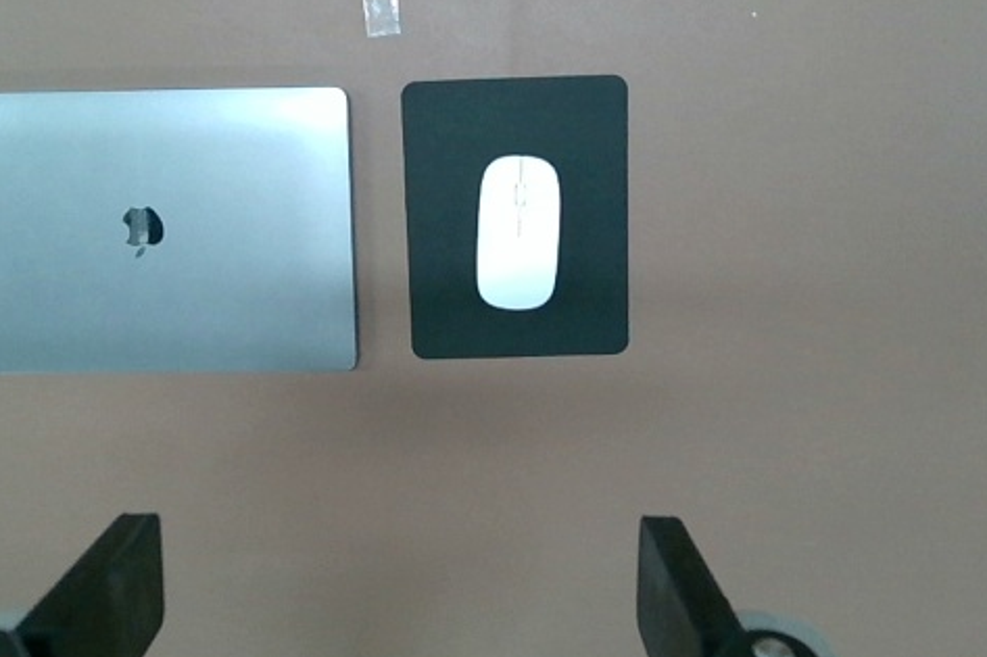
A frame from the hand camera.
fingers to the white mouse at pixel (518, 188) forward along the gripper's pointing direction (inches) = 17
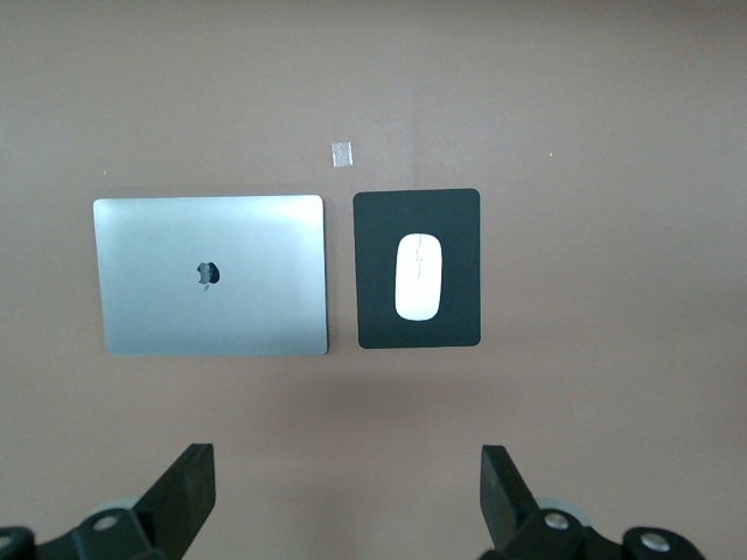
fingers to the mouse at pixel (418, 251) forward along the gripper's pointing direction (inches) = 17
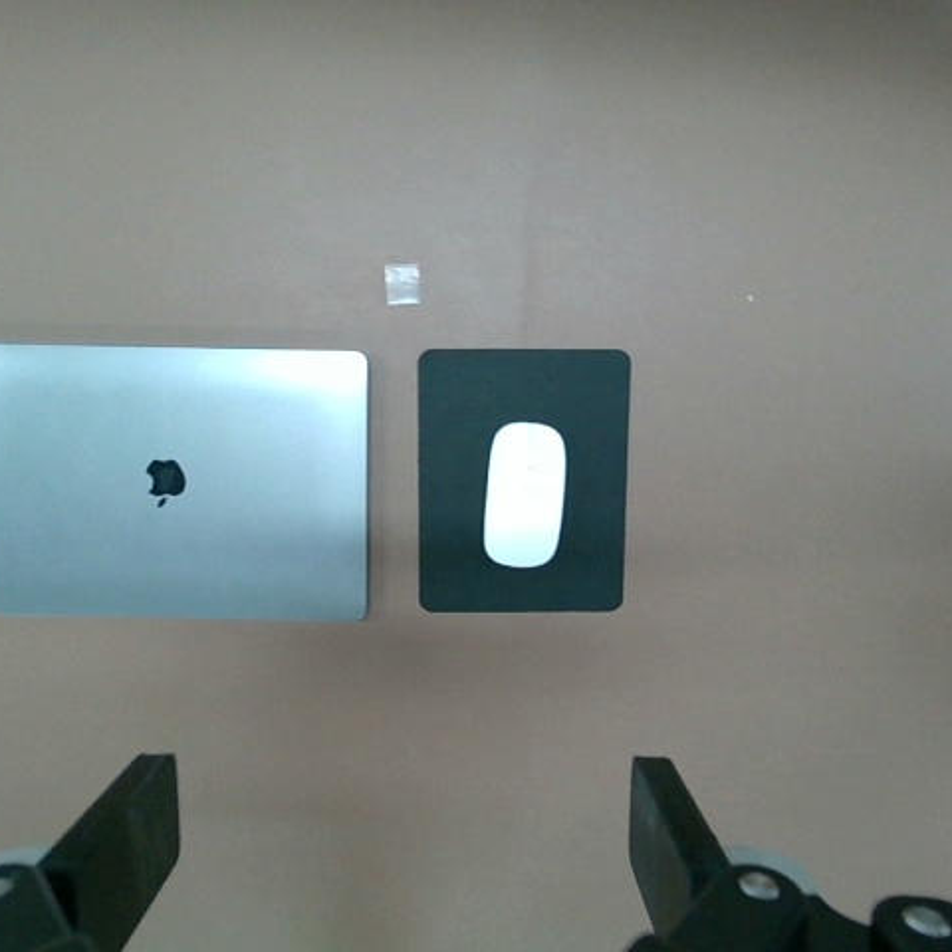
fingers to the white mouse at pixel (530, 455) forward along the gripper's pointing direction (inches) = 17
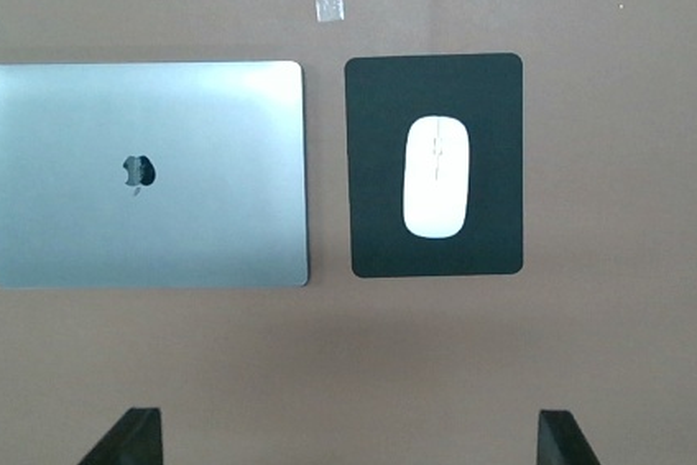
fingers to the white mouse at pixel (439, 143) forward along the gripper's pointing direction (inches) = 17
